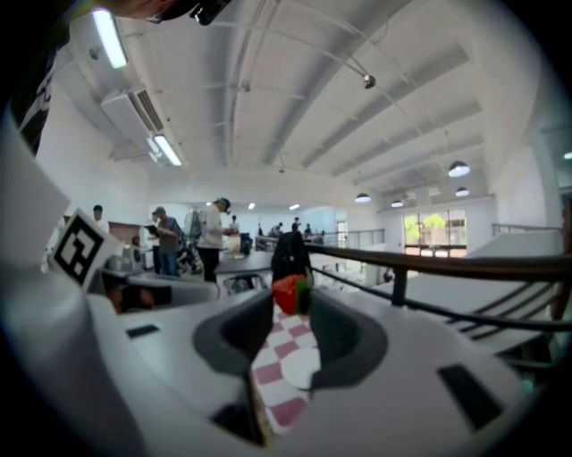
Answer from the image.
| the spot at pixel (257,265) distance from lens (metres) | 1.50 |
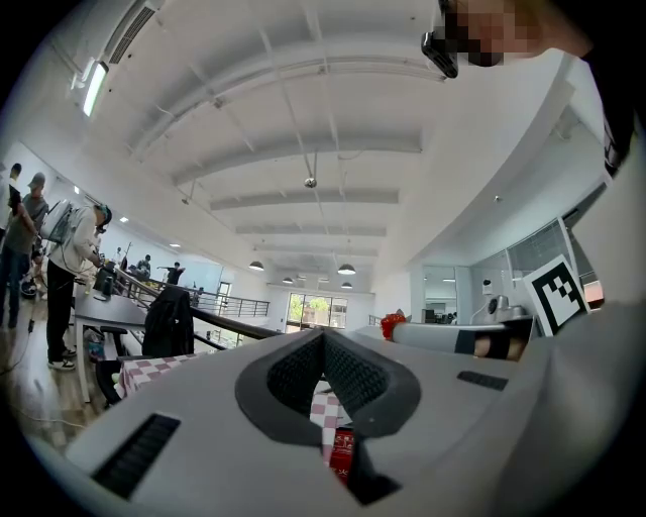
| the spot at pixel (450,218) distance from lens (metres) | 1.37 |
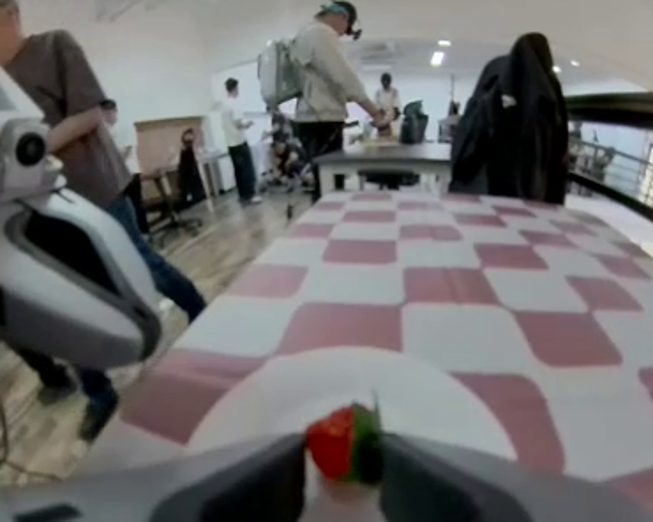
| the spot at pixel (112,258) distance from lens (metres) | 0.11 |
